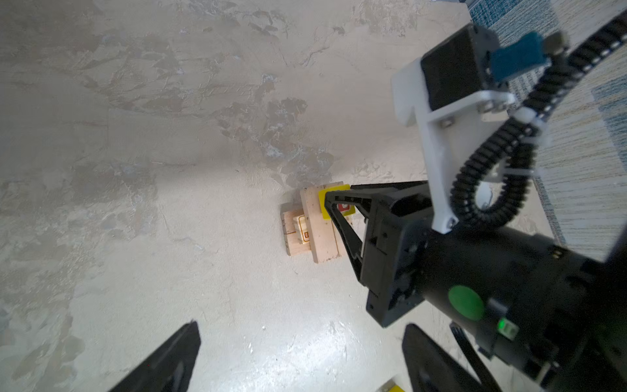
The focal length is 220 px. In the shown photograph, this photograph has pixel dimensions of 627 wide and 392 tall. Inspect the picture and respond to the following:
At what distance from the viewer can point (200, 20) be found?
11.66 inches

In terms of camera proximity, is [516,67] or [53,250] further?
[53,250]

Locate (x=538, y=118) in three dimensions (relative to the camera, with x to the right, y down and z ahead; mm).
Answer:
(98, -27, 91)

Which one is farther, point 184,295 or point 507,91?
point 184,295

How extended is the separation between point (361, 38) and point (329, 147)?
20.8cm

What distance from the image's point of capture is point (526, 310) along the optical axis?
89 mm

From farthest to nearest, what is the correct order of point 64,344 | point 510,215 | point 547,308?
point 64,344, point 510,215, point 547,308

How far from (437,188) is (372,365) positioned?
0.27m

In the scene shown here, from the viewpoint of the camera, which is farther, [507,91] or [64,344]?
[64,344]

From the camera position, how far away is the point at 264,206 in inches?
10.91

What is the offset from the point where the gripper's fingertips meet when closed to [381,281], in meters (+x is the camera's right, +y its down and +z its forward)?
(0.046, -0.003, 0.029)

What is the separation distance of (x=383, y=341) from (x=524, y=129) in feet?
0.97

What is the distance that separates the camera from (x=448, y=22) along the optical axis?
0.47 meters

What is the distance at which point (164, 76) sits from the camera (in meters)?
0.27

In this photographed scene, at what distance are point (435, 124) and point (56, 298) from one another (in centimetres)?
33.5

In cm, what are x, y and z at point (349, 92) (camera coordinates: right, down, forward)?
(7.8, -14.5, 35.3)

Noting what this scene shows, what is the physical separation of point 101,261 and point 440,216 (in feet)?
0.97

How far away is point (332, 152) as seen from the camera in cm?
32.3

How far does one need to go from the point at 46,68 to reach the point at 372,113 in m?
0.41

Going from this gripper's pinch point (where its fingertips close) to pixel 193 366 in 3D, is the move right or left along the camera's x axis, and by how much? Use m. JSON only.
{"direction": "left", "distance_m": 0.039}

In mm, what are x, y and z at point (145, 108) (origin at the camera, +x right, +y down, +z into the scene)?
(-180, -87, 255)

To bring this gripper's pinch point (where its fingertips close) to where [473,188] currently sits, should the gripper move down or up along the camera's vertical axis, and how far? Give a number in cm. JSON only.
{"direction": "up", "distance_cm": 5.1}

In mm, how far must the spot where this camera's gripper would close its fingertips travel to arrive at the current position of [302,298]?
193

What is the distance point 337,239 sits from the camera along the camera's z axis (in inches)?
9.33

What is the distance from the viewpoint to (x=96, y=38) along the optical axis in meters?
0.25

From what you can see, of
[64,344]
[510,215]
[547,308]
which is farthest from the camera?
[64,344]

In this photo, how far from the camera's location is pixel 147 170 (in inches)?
9.61
